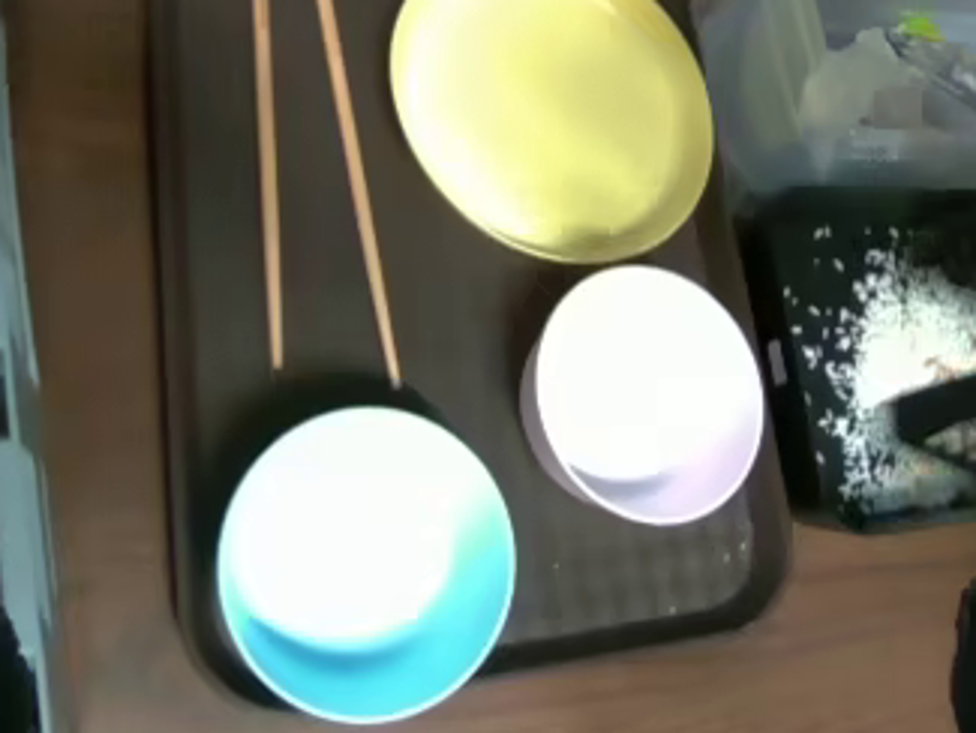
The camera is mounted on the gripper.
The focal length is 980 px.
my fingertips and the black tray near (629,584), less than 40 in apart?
yes
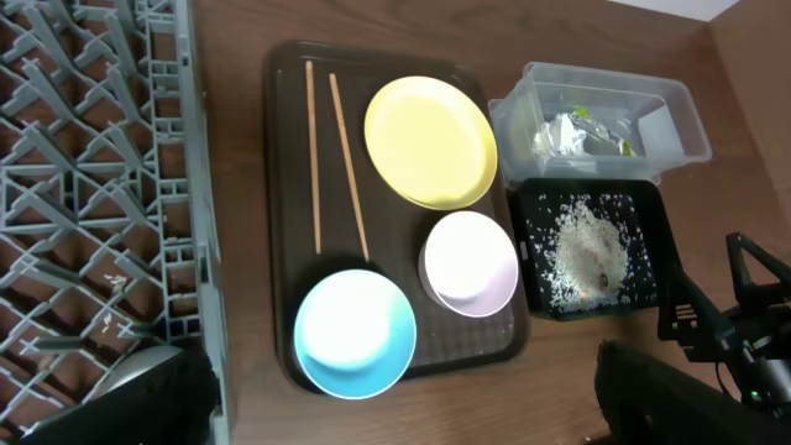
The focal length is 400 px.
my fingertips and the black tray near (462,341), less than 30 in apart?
yes
